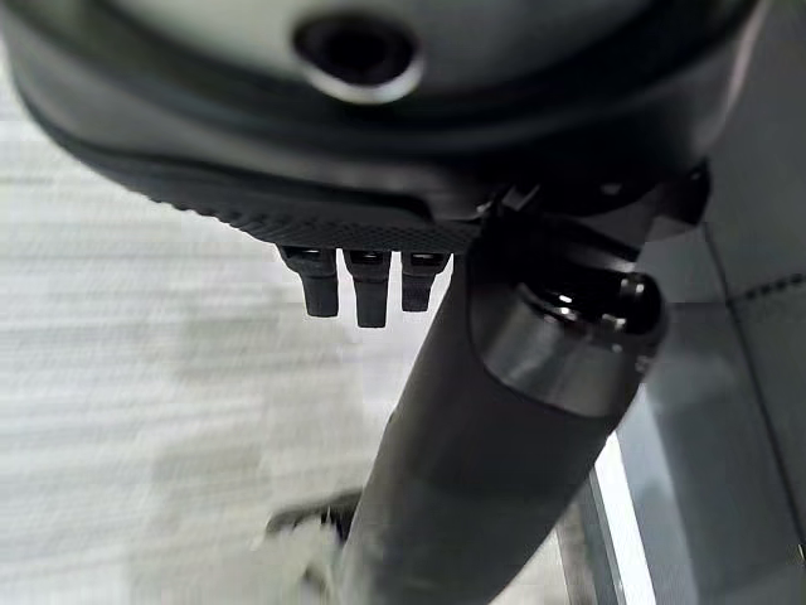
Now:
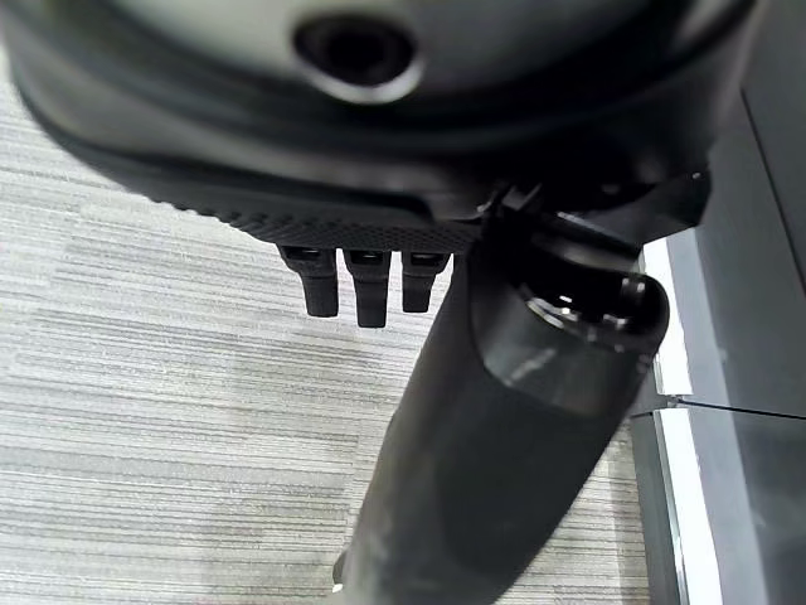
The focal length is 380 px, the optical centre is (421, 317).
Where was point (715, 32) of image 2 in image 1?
on the gripper
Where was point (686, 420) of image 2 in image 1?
hidden
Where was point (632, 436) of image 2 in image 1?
hidden
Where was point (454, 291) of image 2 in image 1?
on the gripper
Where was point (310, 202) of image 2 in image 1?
on the gripper
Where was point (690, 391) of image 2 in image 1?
hidden
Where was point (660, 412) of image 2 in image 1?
hidden
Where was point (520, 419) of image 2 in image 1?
on the gripper
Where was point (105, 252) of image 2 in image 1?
out of view
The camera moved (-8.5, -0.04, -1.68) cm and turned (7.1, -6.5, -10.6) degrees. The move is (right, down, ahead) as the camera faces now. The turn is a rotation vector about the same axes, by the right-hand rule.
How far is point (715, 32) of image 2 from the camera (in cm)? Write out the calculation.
Match in image 1: it moves with the camera, so can't triangulate
Depth ~ 4.4 cm
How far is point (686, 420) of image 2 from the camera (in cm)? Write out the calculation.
Match in image 1: hidden, so can't triangulate
Depth ~ 55.0 cm
